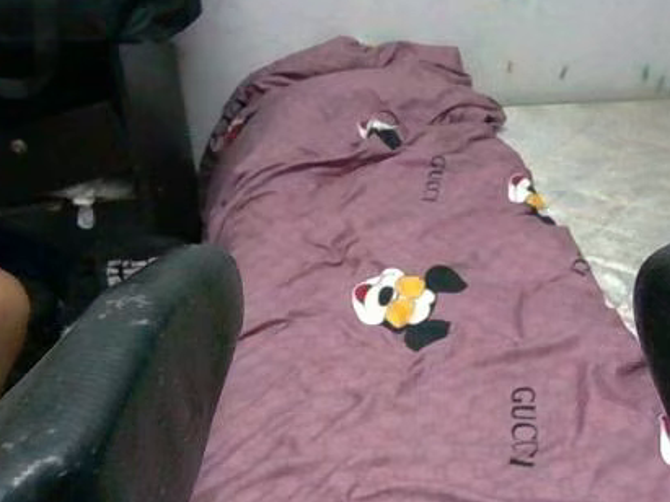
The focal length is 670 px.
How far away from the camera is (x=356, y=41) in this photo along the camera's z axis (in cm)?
125.1

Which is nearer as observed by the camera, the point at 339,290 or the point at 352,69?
the point at 339,290

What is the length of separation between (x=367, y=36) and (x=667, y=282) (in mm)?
1260

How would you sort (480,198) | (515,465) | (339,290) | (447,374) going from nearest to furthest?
1. (515,465)
2. (447,374)
3. (339,290)
4. (480,198)

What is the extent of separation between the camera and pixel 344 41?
4.074 ft

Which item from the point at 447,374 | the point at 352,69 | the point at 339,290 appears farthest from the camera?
the point at 352,69

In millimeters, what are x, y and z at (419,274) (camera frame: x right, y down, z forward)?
(102, 28, 781)

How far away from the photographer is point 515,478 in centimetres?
52.7

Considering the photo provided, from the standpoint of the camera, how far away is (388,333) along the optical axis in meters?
0.706

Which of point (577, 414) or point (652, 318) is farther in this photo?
point (577, 414)

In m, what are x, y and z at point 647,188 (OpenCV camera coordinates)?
(0.493, -0.099, 0.995)

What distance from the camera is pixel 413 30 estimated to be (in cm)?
127.5

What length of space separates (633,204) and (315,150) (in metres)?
0.489

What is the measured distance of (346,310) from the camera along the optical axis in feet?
2.431

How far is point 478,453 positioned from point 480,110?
29.31 inches

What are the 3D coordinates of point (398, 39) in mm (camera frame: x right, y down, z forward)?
(125, -414, 1281)

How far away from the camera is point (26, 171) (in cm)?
99.6

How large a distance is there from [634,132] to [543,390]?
2.569 ft

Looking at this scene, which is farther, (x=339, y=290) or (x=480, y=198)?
(x=480, y=198)

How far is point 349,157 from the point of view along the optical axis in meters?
1.011

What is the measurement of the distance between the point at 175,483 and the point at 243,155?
0.999 m

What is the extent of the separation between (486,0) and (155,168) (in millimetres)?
704

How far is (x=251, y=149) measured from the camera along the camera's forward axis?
1.060m
